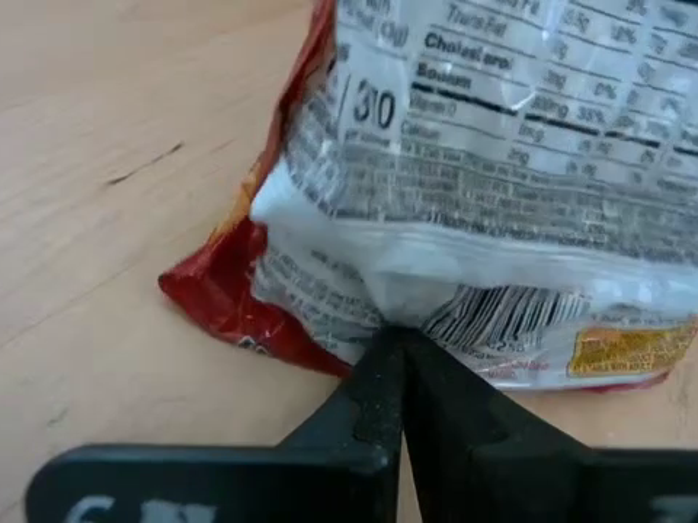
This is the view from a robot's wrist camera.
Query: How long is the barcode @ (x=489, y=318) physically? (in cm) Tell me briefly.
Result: My estimate is 3.2 cm.
